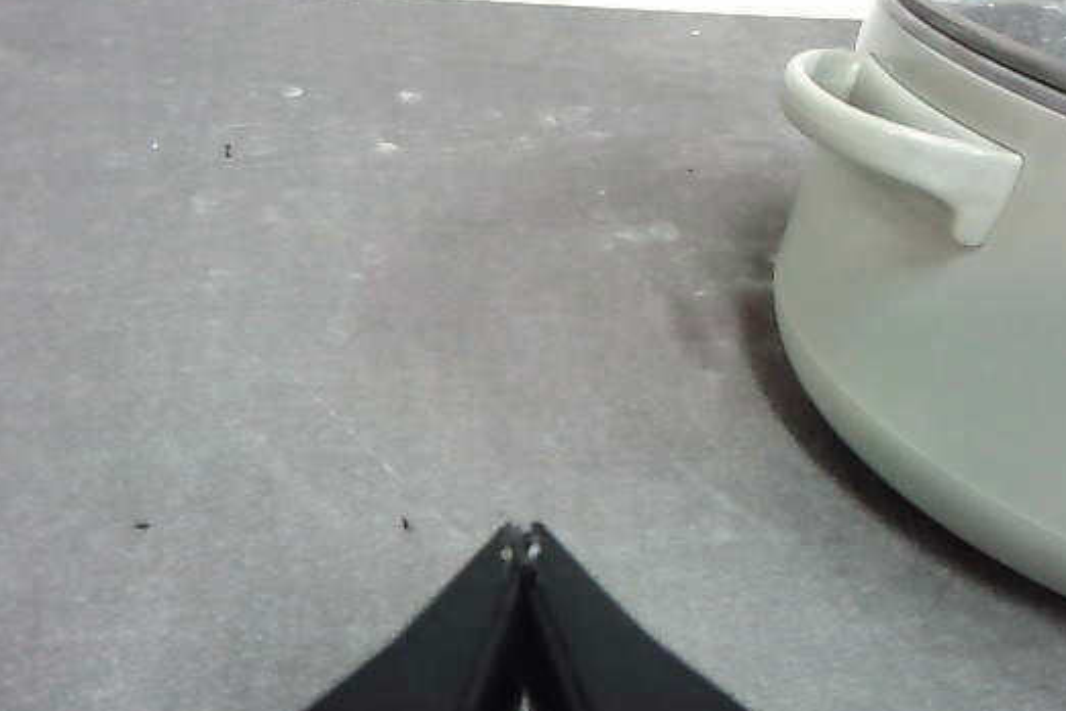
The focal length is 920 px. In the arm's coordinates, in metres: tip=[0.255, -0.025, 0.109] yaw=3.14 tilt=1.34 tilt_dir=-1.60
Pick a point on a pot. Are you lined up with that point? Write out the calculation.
Pot: at (966, 268)
Where the gripper would land if it went straight down: below the picture
Gap right in the picture ≈ 0.114 m
Gap up in the picture ≈ 0.113 m
Picture right, in the arm's axes = (cos(yaw), sin(yaw)) = (cos(3.14), sin(3.14)) = (-1.000, 0.002)
Picture up, in the arm's axes = (-sin(yaw), cos(yaw)) = (-0.002, -1.000)
Move = gap right * picture right + gap up * picture up = 0.114 * (-1.000, 0.002) + 0.113 * (-0.002, -1.000) = (-0.114, -0.113) m
New position = tip + move = (0.255, -0.025) + (-0.114, -0.113) = (0.141, -0.138) m
Distance to move = sqrt((-0.114)^2 + (-0.113)^2) = 0.161 m
Lined up (within 0.02 m)? 0.161 >= 0.02, so no
